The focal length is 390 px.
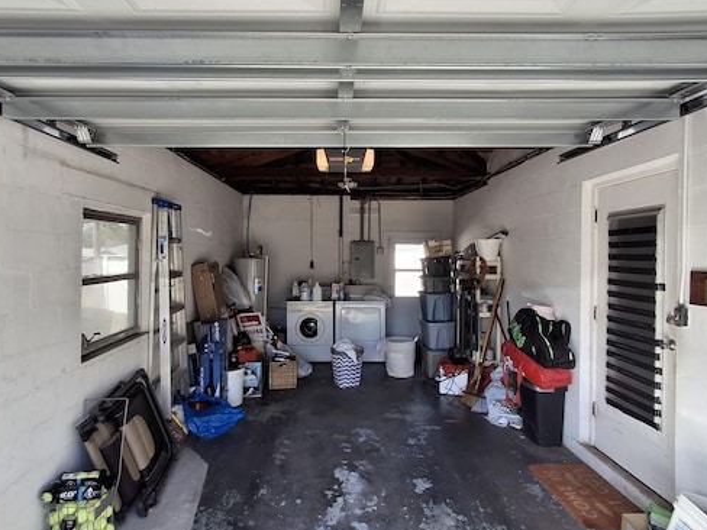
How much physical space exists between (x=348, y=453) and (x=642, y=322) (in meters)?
2.29

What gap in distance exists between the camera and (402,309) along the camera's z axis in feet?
21.7

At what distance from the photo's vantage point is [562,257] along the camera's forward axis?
3.36 m

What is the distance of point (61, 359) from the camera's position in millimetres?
2126

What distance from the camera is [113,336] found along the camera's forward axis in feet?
9.24

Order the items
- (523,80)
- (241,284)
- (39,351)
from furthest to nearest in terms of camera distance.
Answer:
(241,284), (39,351), (523,80)

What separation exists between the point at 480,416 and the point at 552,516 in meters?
1.49

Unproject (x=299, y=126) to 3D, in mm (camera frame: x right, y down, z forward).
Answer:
(-320, -795, 2202)

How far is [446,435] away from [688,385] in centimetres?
186

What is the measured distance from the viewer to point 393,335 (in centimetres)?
668

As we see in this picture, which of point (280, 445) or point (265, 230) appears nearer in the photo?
point (280, 445)

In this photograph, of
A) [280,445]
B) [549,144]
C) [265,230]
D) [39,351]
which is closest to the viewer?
[39,351]

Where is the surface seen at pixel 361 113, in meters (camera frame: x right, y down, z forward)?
(0.03, -0.74, 1.88)

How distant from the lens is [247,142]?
7.82 feet

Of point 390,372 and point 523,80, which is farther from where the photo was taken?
point 390,372

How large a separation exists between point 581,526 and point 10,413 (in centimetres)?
314

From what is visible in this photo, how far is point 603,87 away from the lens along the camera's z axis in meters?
1.81

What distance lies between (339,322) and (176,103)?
4280 mm

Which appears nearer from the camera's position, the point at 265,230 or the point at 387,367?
the point at 387,367

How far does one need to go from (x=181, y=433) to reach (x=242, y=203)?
386 centimetres

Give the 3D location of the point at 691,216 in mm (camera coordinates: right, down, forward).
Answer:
(1781, -259, 2171)

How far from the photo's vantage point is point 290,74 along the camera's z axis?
4.76 feet

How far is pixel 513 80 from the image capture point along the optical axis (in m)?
1.51
